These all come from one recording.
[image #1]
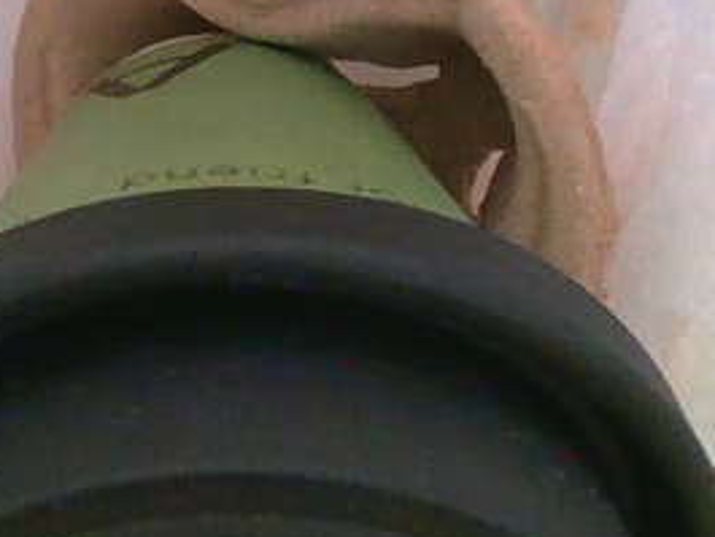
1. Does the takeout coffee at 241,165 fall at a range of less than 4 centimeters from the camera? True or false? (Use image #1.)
False
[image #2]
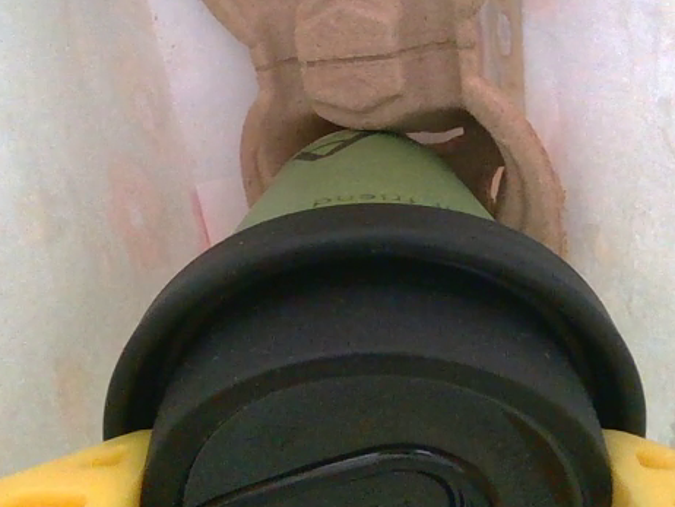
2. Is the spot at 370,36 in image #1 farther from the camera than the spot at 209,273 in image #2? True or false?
True
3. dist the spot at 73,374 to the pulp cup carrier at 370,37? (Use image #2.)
Approx. 18.4 centimeters
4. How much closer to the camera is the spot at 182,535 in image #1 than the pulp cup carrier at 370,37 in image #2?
7.9 centimeters
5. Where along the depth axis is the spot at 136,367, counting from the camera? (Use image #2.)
Approx. 8.5 centimeters
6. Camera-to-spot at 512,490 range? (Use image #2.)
Approx. 7.6 centimeters
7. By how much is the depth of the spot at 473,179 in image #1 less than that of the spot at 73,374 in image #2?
6.6 centimeters
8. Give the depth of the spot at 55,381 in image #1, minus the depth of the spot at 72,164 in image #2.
-13.8 centimeters
